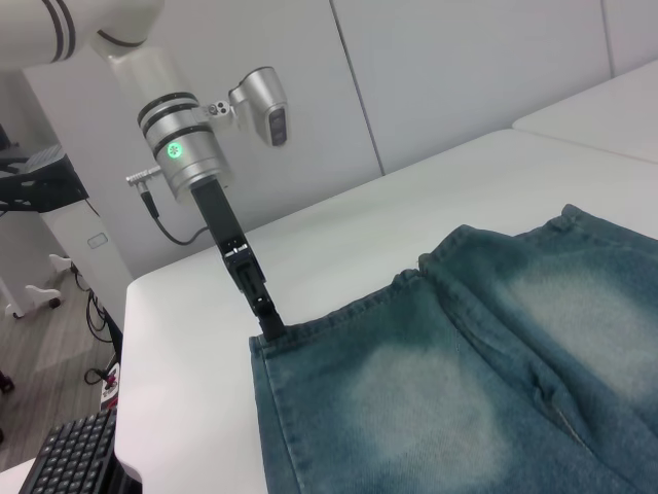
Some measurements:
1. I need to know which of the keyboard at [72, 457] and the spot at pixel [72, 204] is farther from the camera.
The spot at pixel [72, 204].
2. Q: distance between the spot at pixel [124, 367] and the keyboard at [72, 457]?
That's roughly 0.098 m.
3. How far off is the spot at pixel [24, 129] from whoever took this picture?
Close to 3.211 m.
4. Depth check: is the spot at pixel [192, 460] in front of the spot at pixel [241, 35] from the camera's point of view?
Yes
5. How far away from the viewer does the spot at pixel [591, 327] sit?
0.459 m or so.
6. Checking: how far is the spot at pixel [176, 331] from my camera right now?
About 0.679 m.
